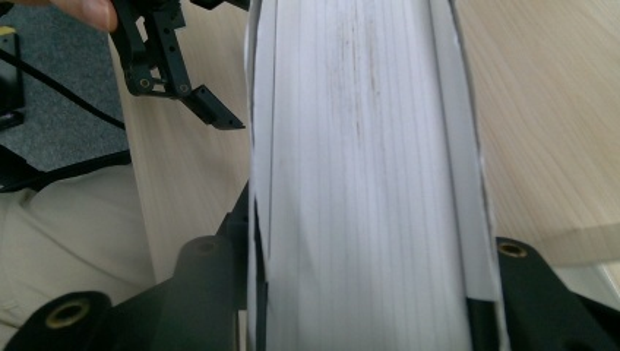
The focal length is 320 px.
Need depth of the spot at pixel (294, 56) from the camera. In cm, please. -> 8.1
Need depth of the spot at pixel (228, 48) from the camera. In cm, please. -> 32.8
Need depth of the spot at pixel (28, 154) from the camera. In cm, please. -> 103.3
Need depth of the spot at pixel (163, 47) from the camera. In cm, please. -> 18.9
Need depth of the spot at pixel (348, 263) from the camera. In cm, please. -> 6.8
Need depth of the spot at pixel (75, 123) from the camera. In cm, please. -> 106.0
